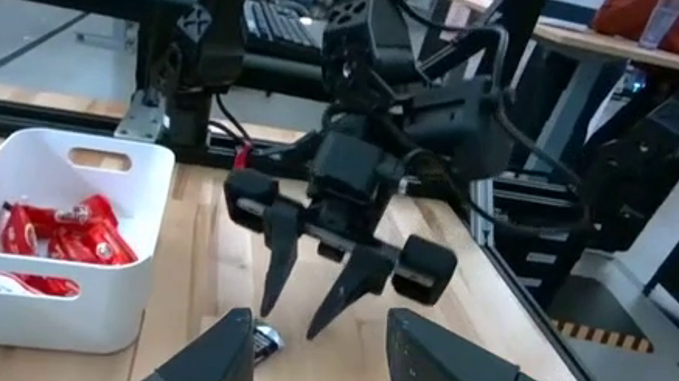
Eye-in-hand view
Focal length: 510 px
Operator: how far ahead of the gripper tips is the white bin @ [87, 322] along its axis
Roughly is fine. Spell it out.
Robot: nineteen centimetres
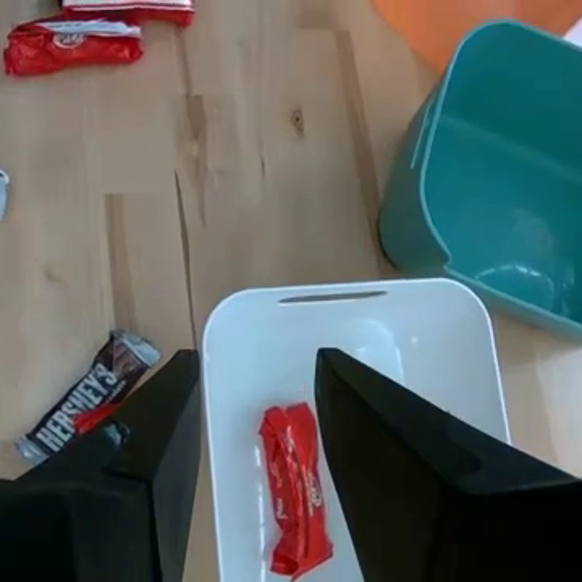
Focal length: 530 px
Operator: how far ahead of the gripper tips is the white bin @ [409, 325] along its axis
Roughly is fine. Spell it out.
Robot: eighteen centimetres
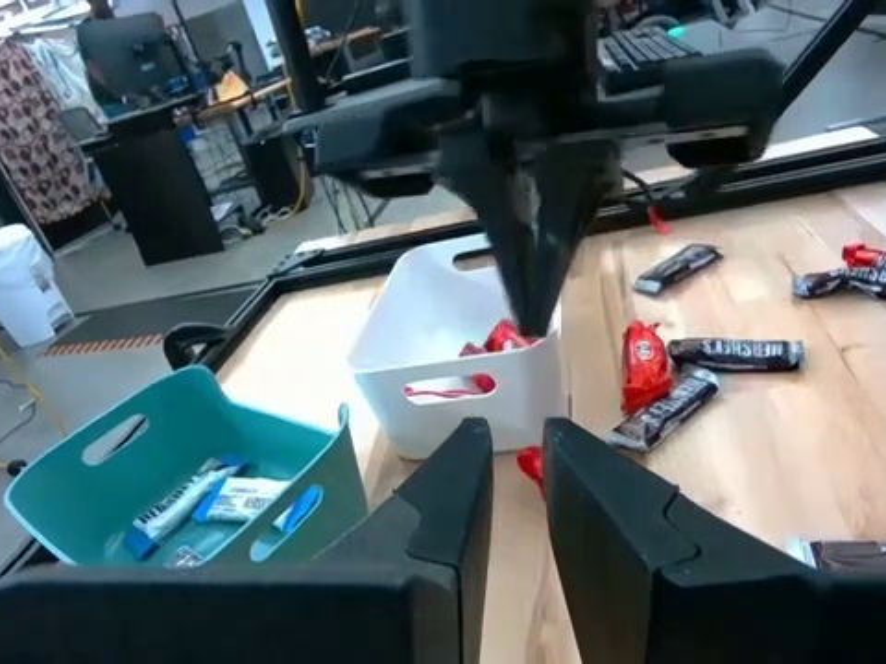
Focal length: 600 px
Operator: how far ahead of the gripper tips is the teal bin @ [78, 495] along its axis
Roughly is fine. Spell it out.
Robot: twenty-four centimetres
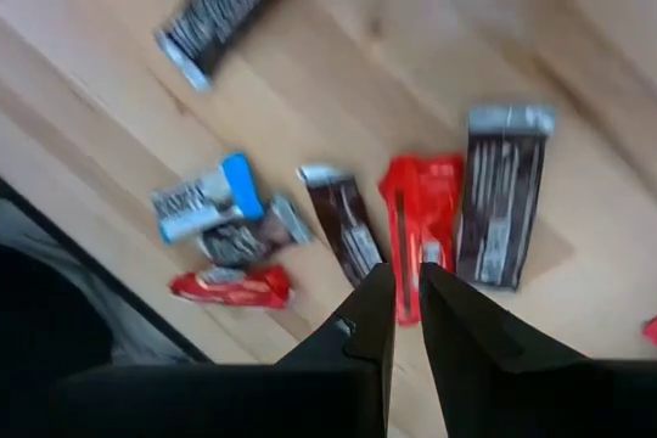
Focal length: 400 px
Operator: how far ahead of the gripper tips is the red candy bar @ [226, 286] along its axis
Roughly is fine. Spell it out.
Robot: eleven centimetres
